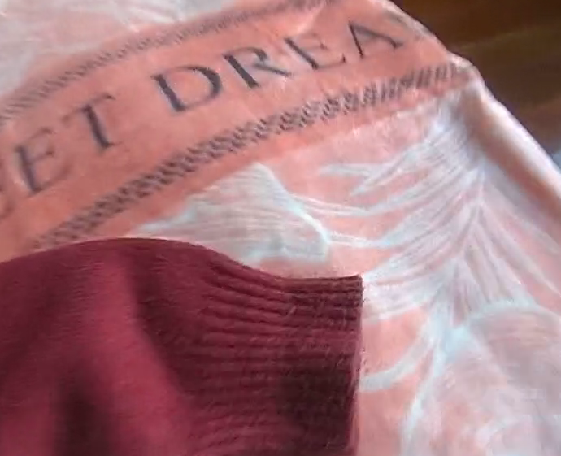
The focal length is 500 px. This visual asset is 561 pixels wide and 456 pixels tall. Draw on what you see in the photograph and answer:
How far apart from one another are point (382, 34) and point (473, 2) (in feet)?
3.896

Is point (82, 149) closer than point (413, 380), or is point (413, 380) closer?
point (413, 380)

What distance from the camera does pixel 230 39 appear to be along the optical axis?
311 millimetres

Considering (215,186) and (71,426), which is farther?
(215,186)

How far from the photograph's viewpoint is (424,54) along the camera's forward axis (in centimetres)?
30.4

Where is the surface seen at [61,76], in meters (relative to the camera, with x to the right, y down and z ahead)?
(-0.141, -0.108, 0.302)

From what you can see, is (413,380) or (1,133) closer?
(413,380)

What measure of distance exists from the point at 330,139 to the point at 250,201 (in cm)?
5.9

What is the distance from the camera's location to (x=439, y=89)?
285 millimetres

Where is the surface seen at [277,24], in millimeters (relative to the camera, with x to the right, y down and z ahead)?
(1, -139, 320)

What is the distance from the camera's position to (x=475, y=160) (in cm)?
25.8

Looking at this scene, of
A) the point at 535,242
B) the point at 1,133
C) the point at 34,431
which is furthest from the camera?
the point at 1,133

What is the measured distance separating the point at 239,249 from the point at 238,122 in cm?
8.0

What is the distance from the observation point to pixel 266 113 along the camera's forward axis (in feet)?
0.893

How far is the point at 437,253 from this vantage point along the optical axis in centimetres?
22.8

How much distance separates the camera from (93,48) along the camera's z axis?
31.6 centimetres

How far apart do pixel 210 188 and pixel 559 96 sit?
1154mm

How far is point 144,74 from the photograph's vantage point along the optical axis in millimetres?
295

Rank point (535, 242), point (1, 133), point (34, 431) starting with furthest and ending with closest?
point (1, 133)
point (535, 242)
point (34, 431)

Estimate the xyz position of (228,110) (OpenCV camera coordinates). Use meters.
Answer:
(-0.027, -0.067, 0.274)

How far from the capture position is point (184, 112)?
274mm

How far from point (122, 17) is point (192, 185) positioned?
7.04 inches

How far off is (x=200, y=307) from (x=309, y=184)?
0.276 feet
